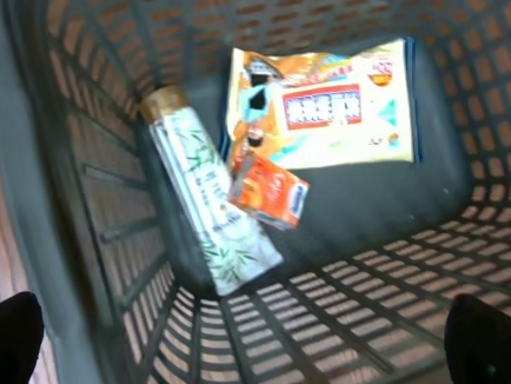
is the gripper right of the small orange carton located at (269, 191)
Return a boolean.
false
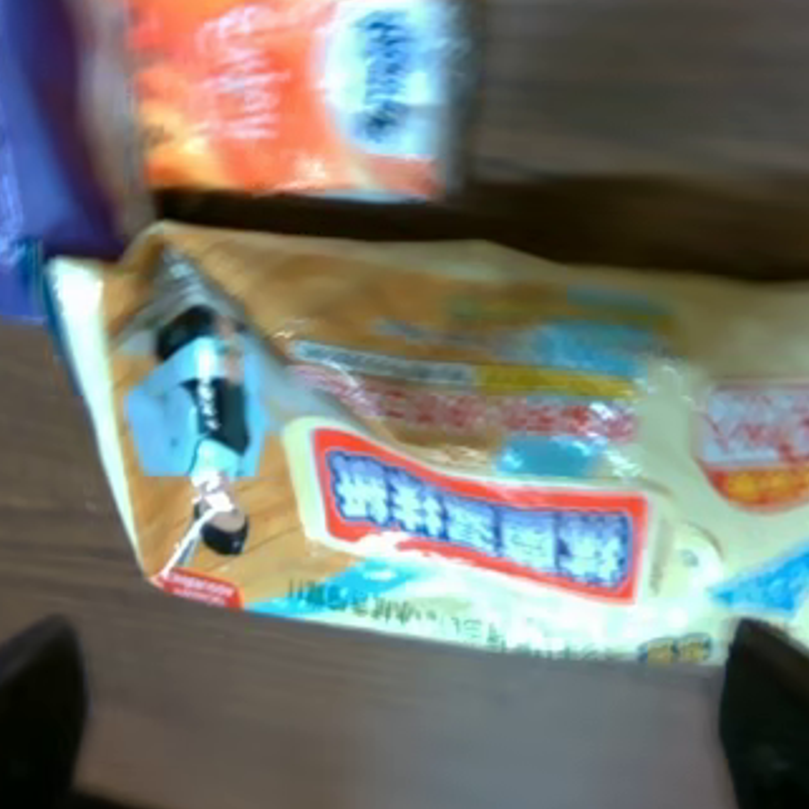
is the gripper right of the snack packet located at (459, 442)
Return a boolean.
false
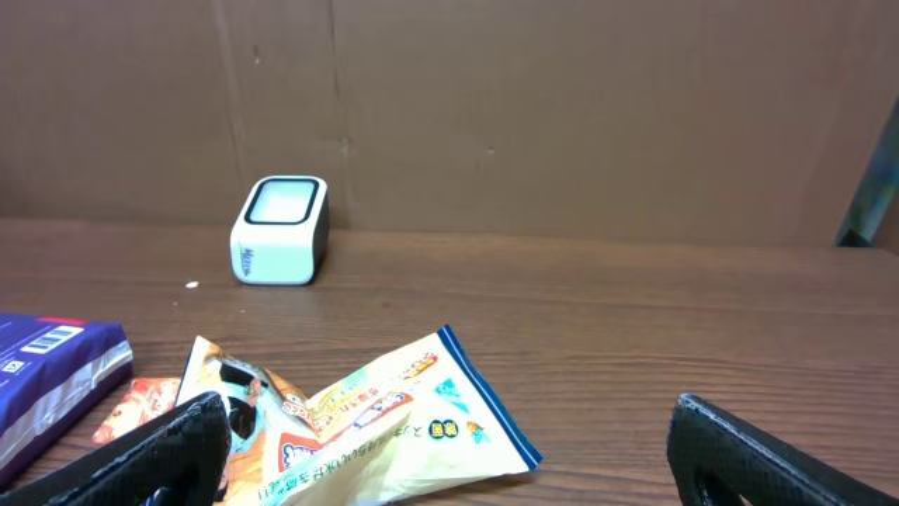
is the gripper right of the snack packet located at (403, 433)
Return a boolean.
true
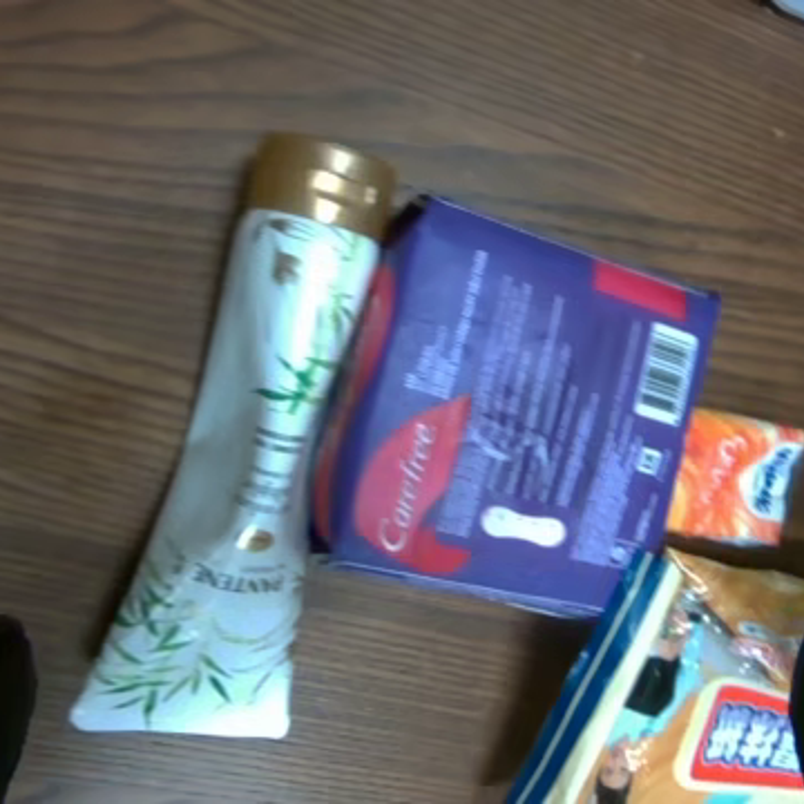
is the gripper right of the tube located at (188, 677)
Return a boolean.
true
